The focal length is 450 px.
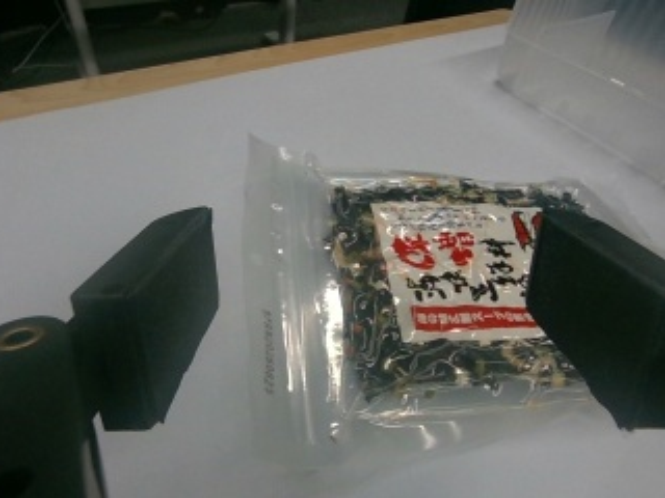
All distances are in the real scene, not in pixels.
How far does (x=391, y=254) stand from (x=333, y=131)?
144 millimetres

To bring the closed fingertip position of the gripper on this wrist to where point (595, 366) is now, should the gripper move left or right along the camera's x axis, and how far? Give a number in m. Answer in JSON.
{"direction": "right", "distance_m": 0.042}

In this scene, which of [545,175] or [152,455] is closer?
[152,455]

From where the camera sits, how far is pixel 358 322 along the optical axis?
213 millimetres

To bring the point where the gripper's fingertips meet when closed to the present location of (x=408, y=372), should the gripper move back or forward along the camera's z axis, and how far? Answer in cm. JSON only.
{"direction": "forward", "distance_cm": 9.0}

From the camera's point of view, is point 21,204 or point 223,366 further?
point 21,204

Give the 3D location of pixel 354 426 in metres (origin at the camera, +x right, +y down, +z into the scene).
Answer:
(0.009, 0.076, 0.192)

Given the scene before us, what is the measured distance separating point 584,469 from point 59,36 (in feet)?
6.27

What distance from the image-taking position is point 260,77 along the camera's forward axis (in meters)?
0.39

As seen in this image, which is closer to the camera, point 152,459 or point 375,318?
point 152,459

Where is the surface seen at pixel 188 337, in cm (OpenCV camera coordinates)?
(-2.8, 1.7, 8.9)

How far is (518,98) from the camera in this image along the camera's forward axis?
0.42 metres

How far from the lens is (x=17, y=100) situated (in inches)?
13.43

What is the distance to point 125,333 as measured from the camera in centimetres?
7.2

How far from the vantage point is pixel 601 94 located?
35.5 cm

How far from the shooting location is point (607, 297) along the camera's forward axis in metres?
0.08

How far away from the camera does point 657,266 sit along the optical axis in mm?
77

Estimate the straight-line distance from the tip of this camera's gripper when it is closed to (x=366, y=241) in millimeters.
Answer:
140

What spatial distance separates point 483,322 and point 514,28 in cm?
30.7

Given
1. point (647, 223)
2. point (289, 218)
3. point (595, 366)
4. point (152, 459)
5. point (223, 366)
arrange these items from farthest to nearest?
1. point (647, 223)
2. point (289, 218)
3. point (223, 366)
4. point (152, 459)
5. point (595, 366)

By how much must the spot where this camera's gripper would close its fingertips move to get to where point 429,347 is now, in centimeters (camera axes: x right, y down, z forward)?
(3.6, 4.9, 9.6)

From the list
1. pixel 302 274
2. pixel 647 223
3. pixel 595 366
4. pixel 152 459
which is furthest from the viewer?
pixel 647 223

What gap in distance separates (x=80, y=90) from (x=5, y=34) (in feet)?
5.10

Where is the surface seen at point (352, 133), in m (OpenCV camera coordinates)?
(0.016, -0.089, 0.349)

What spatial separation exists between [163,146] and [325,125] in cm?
12.0

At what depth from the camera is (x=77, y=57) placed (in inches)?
57.96

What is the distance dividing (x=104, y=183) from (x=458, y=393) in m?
0.23
